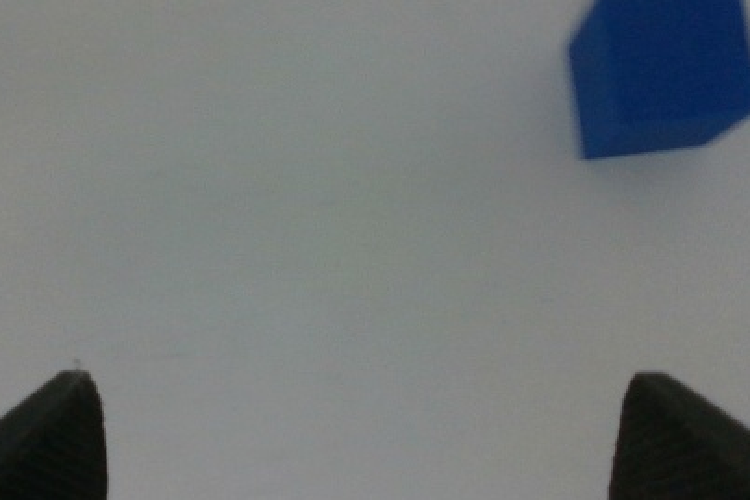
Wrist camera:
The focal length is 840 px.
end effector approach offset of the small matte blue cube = 18.5 cm
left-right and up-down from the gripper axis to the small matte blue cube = Right 10.9 cm, up 2.3 cm
